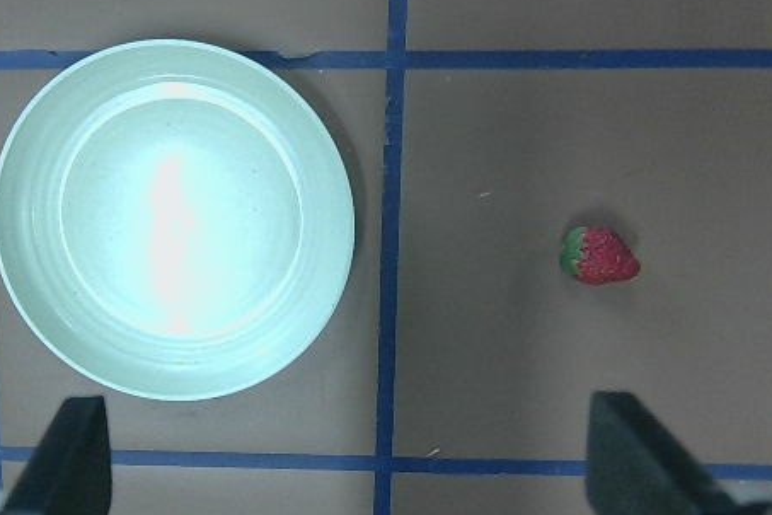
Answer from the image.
(1) Seen from the camera, would moving rightward make the gripper's sideways miss of the strawberry at (595, 254) worse? Answer in JSON.
Solution: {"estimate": "no"}
(2) In a sideways sweep starting at the far right edge of the camera view, does the gripper line up with the strawberry at (595, 254) before or after its current spot? Answer in JSON.
Solution: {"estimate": "before"}
